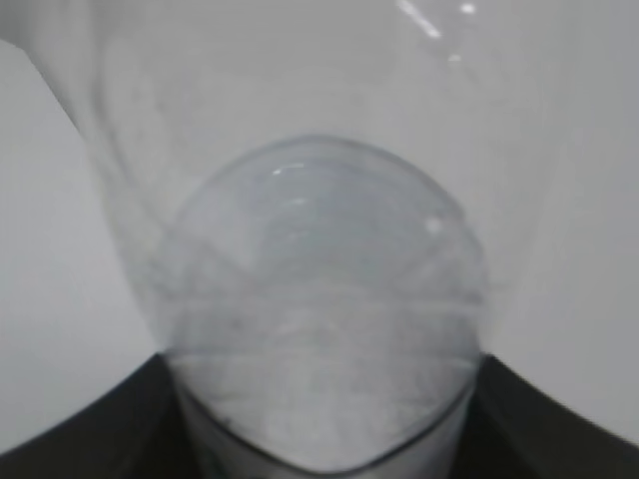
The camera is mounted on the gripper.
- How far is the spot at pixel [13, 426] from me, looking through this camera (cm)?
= 31.5
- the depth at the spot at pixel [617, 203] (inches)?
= 9.8
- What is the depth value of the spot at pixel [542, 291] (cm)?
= 26.3
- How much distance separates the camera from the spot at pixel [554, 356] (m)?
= 0.258
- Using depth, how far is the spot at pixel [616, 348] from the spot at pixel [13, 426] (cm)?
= 35.6
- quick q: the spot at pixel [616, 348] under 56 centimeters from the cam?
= yes
